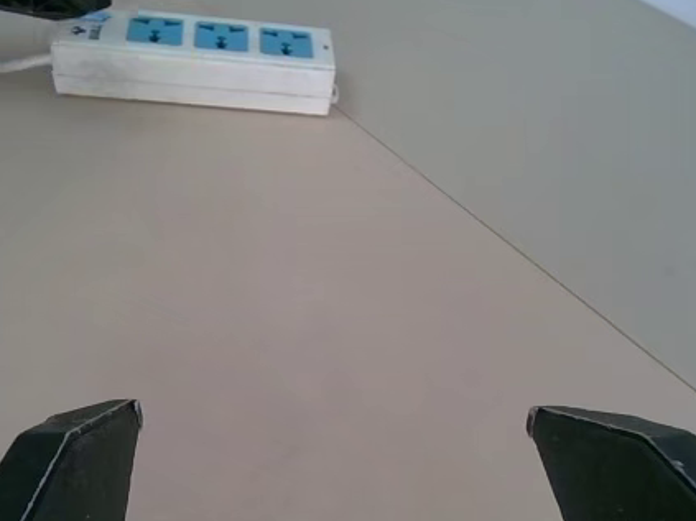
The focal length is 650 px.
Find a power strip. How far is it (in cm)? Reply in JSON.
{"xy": [158, 56], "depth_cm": 40.5}
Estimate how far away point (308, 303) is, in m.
0.33
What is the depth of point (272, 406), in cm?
28.9
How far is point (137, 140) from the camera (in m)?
0.40
